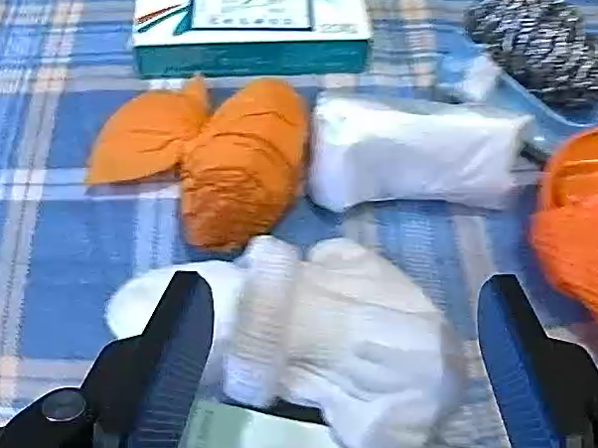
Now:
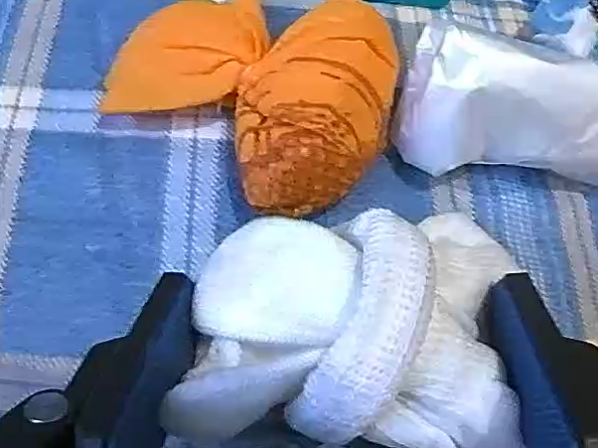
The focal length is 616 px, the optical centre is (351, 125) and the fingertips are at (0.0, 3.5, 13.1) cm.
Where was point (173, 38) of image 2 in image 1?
[134, 124]
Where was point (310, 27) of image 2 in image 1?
[231, 107]
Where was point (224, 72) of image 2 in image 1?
[170, 147]
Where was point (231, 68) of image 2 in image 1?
[176, 144]
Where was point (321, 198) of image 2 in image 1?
[240, 236]
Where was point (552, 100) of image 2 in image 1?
[424, 145]
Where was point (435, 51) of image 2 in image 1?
[323, 116]
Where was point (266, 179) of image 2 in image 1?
[198, 225]
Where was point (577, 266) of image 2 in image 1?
[474, 278]
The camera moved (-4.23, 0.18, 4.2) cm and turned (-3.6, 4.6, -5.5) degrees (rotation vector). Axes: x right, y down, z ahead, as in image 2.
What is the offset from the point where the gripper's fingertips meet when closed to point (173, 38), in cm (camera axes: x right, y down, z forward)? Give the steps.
In image 1: (134, 124)
Lens distortion: small
With the camera's turn undone = (134, 124) rotated by (3.6, -4.6, 5.5) degrees = (79, 61)
Shift in x = 79 - 173 = -94 px
Pixels from centre = 79 - 351 = -272 px
Depth = (focal length * move right - pixels from centre * move ahead) / shift = (616 * (-4.23) - (-272) * 4.2) / (-94) = (-2605.68 - (-1142.4)) / (-94) = -1463.28 / (-94) = 15.6 cm
Right of the camera ~ -4.7 cm
Down from the camera ~ -2.3 cm
Offset = (right, down, depth) - fingertips = (-4.7, -2.3, 15.6) - (0.0, 3.5, 13.1) = (-4.7, -5.8, 2.5) cm
Between the fingers? no
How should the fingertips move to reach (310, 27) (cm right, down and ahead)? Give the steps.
In image 1: (231, 107)
Lens distortion: small
With the camera's turn undone = (231, 107) rotated by (3.6, -4.6, 5.5) degrees = (182, 53)
Shift in x = 182 - 310 = -128 px
Pixels from centre = 182 - 351 = -169 px
Depth = (focal length * move right - pixels from centre * move ahead) / shift = (616 * (-4.23) - (-169) * 4.2) / (-128) = (-2605.68 - (-709.8)) / (-128) = -1895.88 / (-128) = 14.8 cm
Right of the camera = (x - centre x) * depth / focal length = (310 - 351) * 14.8 / 616 = -1.0 cm
Down from the camera = (y - centre y) * depth / focal length = (27 - 125) * 14.8 / 616 = -2.4 cm
Offset = (right, down, depth) - fingertips = (-1.0, -2.4, 14.8) - (0.0, 3.5, 13.1) = (-1.0, -5.9, 1.7) cm
Between the fingers? no
